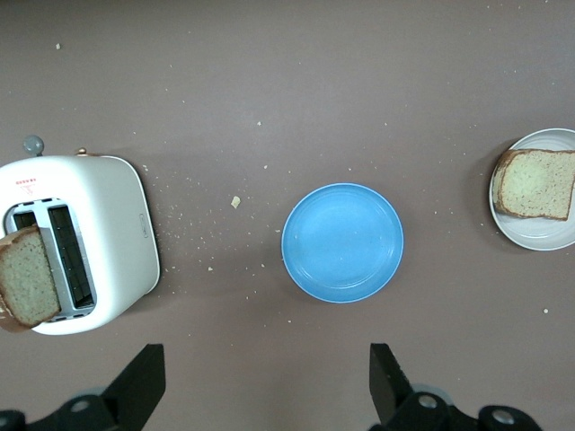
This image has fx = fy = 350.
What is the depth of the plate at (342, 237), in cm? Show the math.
Real size ≈ 19.9 cm
Opposite edges: (281, 243), (402, 243)
Apparent size = 402 − 281 = 121 px
Distance = focal length × real size ÷ apparent size = 350 × 19.9 ÷ 121 = 57.6 cm
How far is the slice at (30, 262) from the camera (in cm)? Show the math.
Real size ≈ 11.5 cm
Opposite edges: (30, 226), (30, 328)
Apparent size = 328 − 226 = 102 px
Distance = focal length × real size ÷ apparent size = 350 × 11.5 ÷ 102 = 39.5 cm
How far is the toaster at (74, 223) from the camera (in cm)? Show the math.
Real size ≈ 21.2 cm
Opposite edges: (56, 155), (101, 324)
Apparent size = √((101 − 56)² + (324 − 155)²) = 175 px
Distance = focal length × real size ÷ apparent size = 350 × 21.2 ÷ 175 = 42.4 cm
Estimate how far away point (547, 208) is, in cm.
55.4
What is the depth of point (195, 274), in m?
0.588
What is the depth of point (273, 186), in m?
0.571
